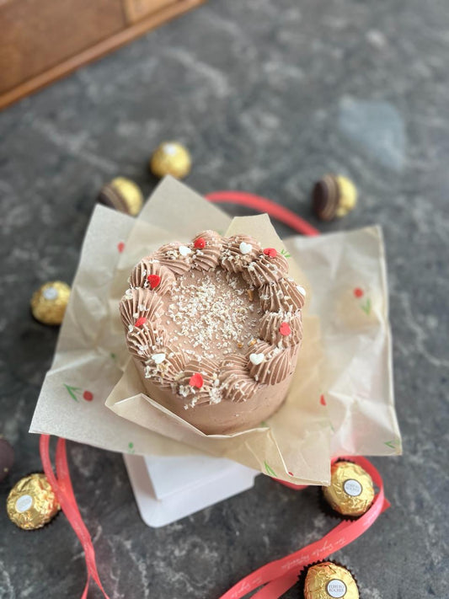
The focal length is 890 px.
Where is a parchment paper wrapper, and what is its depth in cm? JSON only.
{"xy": [318, 382], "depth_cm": 53.3}
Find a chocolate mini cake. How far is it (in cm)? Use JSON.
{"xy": [215, 330], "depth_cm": 49.5}
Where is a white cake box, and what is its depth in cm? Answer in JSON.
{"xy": [184, 484], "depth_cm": 52.2}
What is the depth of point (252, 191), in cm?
64.4
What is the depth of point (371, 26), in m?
0.73
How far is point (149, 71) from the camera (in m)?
0.69
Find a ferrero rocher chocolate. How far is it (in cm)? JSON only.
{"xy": [32, 502], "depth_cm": 50.6}
